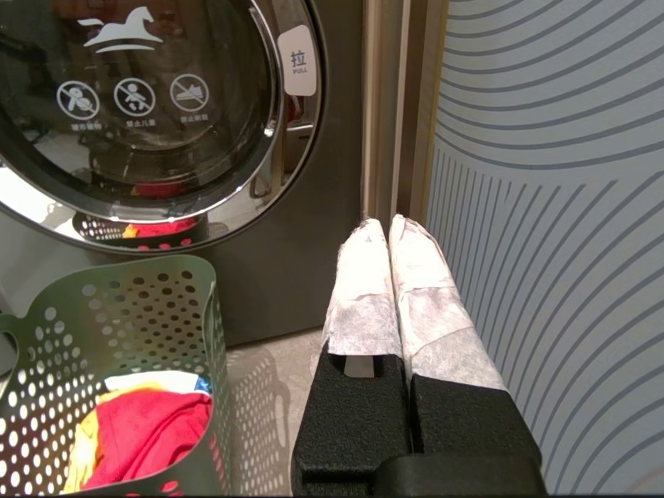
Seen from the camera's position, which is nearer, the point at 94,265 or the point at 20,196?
the point at 20,196

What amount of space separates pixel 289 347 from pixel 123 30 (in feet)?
2.104

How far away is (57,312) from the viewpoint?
72.6 cm

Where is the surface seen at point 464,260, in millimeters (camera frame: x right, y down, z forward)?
(103, 9, 355)

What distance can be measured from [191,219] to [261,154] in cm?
15.9

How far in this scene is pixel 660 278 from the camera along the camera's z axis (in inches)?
7.73

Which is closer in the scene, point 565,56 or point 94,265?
point 565,56

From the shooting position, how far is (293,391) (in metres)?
0.884

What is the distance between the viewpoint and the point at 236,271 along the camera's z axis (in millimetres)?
857

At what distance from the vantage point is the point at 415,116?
0.332m

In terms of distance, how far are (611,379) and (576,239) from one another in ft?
0.250

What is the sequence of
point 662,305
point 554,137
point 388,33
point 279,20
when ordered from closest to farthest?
point 662,305, point 554,137, point 388,33, point 279,20

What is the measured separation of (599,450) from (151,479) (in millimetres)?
424

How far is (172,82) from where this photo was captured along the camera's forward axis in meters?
0.650

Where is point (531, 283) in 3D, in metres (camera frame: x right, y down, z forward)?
(0.125, 0.022, 0.283)

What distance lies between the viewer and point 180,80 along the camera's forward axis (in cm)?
65.1

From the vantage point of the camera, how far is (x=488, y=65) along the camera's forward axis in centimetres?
27.3

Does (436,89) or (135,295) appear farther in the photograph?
(135,295)

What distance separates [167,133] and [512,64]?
0.558 metres

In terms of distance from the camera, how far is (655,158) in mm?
187

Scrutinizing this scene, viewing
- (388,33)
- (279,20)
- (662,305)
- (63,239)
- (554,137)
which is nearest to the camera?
(662,305)

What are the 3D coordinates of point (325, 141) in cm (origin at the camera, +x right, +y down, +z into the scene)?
(-1.0, -17.7, 75.6)

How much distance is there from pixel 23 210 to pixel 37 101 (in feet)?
0.573
